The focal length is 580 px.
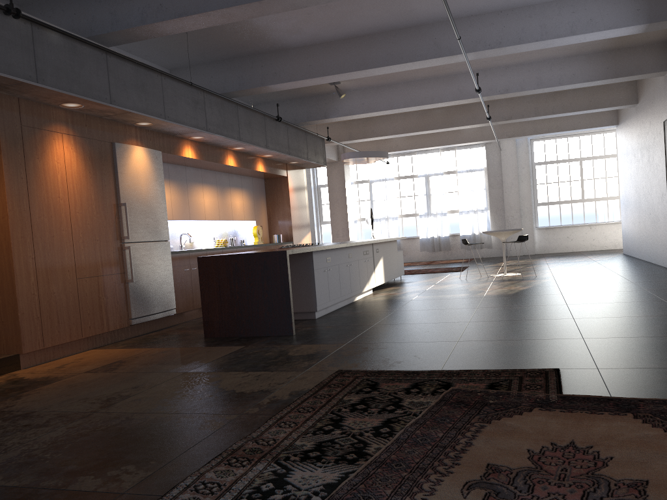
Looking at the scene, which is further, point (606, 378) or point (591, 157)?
point (591, 157)

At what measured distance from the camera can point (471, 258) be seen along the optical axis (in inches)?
765

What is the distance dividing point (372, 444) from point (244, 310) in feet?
13.2

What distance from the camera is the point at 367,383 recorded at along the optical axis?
4.09m

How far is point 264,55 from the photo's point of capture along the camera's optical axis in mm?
8853

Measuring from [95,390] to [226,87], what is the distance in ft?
19.3

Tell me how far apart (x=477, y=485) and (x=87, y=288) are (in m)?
5.57

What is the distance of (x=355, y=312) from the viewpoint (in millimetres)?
7986

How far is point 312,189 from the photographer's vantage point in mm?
20738

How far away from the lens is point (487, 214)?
19.1 m

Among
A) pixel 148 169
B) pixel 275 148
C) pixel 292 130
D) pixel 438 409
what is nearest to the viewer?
pixel 438 409

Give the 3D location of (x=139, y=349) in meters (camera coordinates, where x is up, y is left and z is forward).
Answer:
(-0.96, 2.41, 6.36)

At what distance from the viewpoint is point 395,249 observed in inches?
484

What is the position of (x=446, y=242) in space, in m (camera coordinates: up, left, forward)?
(0.68, -2.98, 19.43)

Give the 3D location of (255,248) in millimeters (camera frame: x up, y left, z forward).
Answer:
(263, 1891, 10650)

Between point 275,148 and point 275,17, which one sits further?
point 275,148

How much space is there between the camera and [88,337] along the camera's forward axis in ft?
21.7

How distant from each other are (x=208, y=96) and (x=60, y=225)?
125 inches

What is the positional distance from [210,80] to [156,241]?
2933 millimetres

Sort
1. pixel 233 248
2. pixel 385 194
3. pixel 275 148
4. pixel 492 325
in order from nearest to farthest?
pixel 492 325
pixel 233 248
pixel 275 148
pixel 385 194

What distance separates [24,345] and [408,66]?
6103 mm

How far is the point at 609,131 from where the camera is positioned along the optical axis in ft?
59.8
